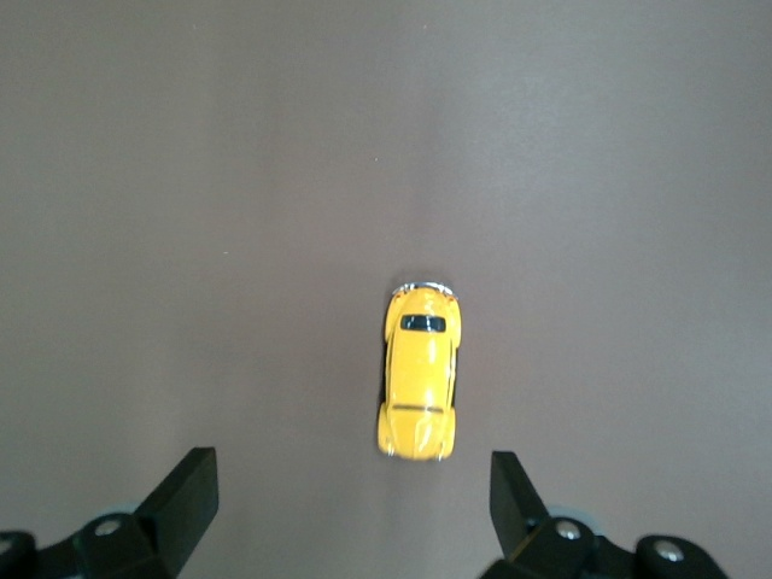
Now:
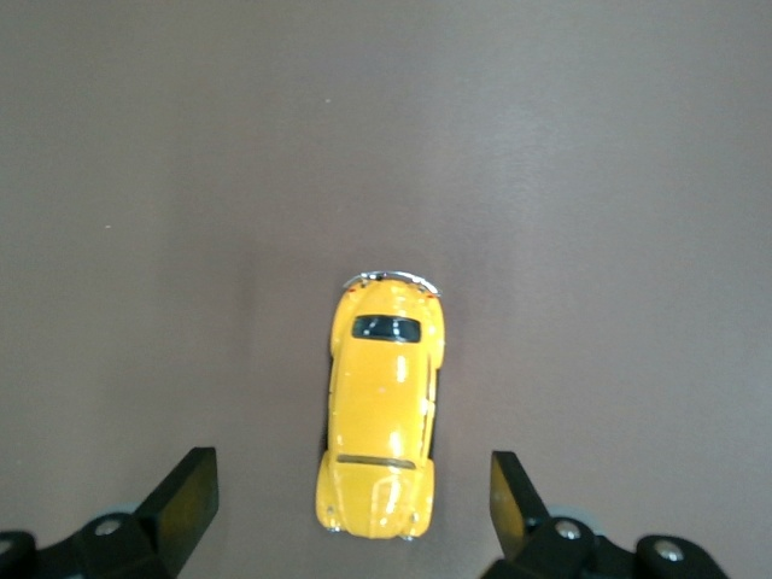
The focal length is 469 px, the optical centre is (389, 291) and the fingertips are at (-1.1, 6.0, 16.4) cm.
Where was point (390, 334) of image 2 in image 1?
[424, 327]
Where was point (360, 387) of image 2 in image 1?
[406, 362]
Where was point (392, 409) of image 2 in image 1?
[427, 376]
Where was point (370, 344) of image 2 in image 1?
[412, 334]
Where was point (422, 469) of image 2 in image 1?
[447, 414]
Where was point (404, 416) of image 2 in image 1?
[435, 381]
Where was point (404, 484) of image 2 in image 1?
[436, 423]
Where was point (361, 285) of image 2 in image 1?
[404, 292]
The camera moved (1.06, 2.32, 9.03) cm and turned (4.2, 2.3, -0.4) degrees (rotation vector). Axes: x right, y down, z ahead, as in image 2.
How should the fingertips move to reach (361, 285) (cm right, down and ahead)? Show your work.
Same point in image 1: (404, 292)
Lens distortion: small
With the camera's turn undone = (404, 292) rotated by (-4.2, -2.3, 0.4) degrees = (385, 326)
Disparity in y = 326 − 285 = 41 px
Pixels from centre = 326 − 291 = 35 px
Depth = (focal length × move down − pixels from centre × move ahead) / disparity = (469 × 2.32 − 35 × 9.03) / 41 = (1088.08 − 316.05) / 41 = 772.03 / 41 = 18.8 cm
Right of the camera = (x − centre x) × depth / focal length = (361 − 389) × 18.8 / 469 = -1.1 cm
Down from the camera = (y − centre y) × depth / focal length = (285 − 291) × 18.8 / 469 = -0.2 cm
From the fingertips = (right, down, depth) − fingertips = (-1.1, -0.2, 18.8) − (-1.1, 6.0, 16.4) = (0.0, -6.2, 2.4) cm
Between the fingers? no
